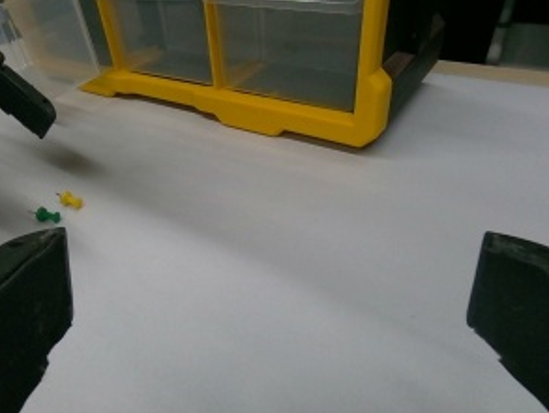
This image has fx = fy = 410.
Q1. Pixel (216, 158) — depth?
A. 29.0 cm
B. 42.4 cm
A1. A

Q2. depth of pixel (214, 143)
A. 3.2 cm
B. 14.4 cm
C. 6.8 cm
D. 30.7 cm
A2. D

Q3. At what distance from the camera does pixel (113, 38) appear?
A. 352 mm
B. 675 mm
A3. A

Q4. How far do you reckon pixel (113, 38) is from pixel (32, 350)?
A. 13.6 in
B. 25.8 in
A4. A

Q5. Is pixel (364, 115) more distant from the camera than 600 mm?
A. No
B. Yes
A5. A

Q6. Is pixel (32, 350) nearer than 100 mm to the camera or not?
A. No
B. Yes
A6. B

